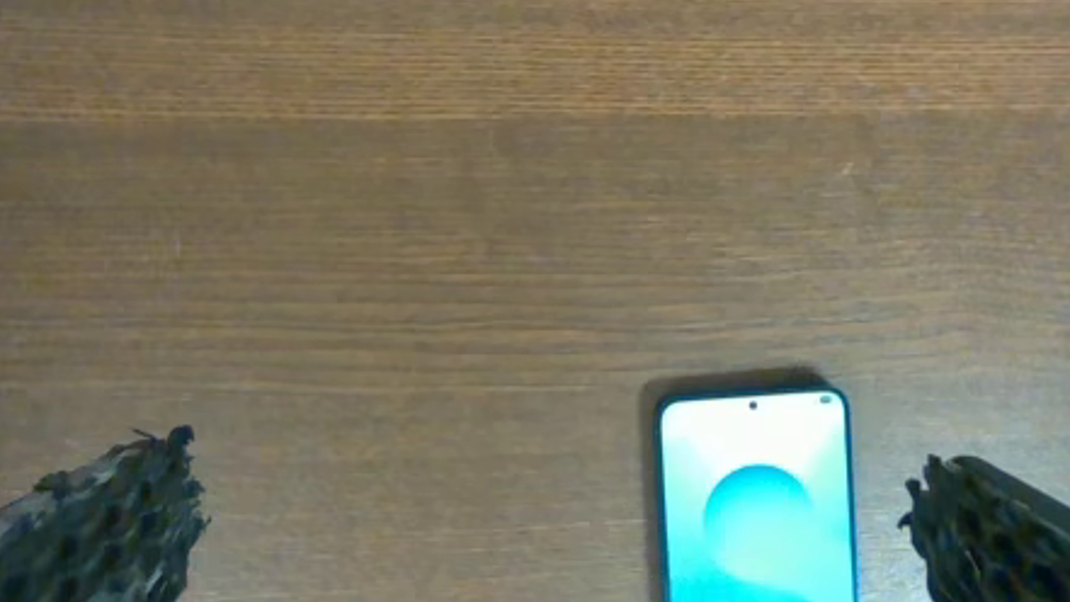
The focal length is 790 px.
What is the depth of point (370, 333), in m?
0.299
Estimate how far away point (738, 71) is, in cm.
31.3
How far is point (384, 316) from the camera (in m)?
0.299
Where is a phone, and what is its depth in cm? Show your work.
Location: (755, 510)
Opposite edges: (664, 525), (853, 516)
Span in pixels = sqrt((853 - 664)^2 + (525 - 516)^2) = 189 px
Actual span: about 7.4 cm
Depth = focal length * actual span / span in pixels = 790 * 7.4 / 189 = 30.9 cm
